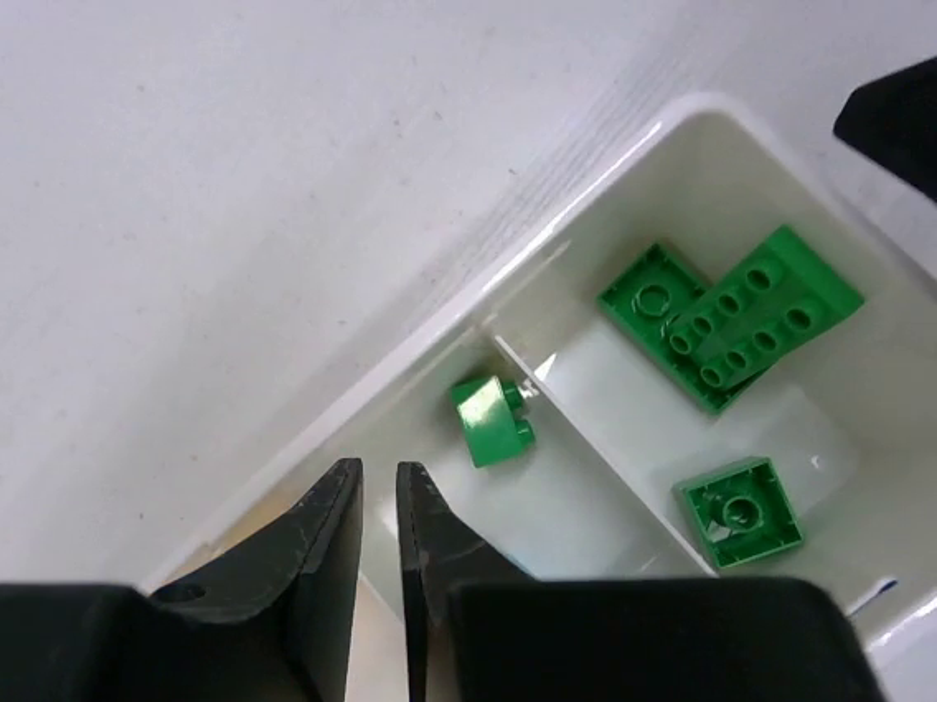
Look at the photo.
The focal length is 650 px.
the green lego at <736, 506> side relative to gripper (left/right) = Right.
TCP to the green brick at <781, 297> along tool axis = 6.6 centimeters.
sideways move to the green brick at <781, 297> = 11.8 centimeters to the right.
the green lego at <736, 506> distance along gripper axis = 4.2 centimeters.
